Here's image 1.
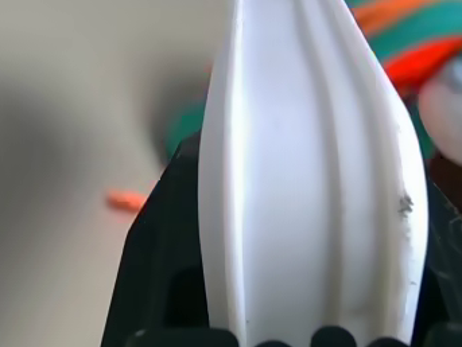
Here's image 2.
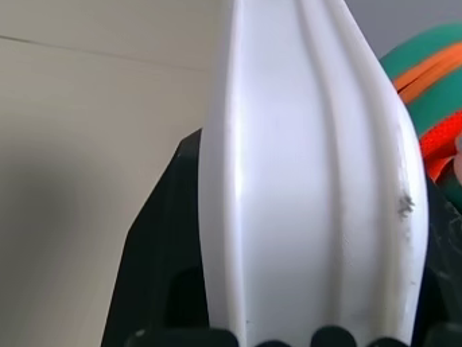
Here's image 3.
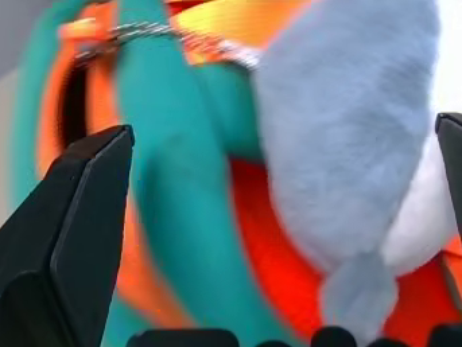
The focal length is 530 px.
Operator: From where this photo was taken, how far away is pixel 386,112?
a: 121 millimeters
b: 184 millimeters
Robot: a
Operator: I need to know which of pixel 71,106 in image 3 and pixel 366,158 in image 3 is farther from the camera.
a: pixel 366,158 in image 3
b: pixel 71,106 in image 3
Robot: b
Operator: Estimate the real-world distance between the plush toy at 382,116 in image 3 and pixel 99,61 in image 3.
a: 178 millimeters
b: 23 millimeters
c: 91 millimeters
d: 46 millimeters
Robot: c
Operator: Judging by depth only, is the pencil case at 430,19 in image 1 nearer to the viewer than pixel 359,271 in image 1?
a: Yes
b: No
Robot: b
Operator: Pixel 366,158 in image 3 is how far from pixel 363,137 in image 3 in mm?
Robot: 5 millimeters
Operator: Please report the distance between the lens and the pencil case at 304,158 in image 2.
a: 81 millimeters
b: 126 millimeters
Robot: a
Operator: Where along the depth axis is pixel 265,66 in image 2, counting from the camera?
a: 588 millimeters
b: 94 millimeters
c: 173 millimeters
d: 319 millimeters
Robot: b
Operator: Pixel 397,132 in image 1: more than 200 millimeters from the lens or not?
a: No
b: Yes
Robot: a
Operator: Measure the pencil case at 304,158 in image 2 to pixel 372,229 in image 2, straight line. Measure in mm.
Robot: 14 millimeters
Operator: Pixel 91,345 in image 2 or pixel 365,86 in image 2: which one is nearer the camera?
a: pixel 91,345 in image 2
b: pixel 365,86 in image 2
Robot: b
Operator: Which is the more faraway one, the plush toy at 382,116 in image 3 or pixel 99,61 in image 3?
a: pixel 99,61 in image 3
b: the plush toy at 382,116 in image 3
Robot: a
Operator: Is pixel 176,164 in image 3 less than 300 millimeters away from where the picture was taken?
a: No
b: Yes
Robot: b
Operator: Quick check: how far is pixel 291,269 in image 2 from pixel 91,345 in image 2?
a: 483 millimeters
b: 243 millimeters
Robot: b
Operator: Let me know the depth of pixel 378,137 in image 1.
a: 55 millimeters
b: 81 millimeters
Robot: b
